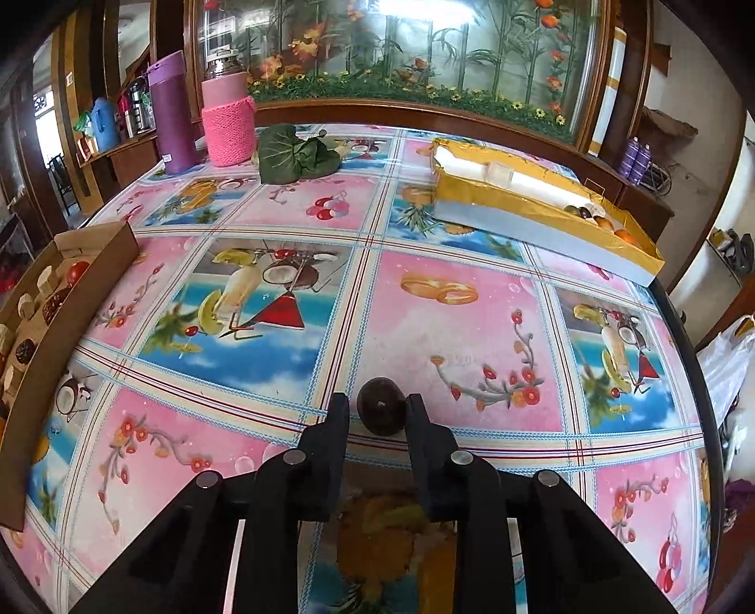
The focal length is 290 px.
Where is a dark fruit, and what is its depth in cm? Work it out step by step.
Location: (381, 404)
Edge pixels: (381, 377), (381, 436)
Apparent size = 436 − 377 = 59 px
Actual size ≈ 2.7 cm
Distance = focal length × actual size ÷ apparent size = 290 × 2.7 ÷ 59 = 13.3 cm
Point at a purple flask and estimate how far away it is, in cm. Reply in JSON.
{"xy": [171, 131], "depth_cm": 29.7}
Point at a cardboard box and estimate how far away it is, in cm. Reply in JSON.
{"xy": [525, 199], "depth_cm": 20.6}
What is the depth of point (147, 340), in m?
0.153
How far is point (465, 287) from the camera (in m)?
0.197
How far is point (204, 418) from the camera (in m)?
0.127
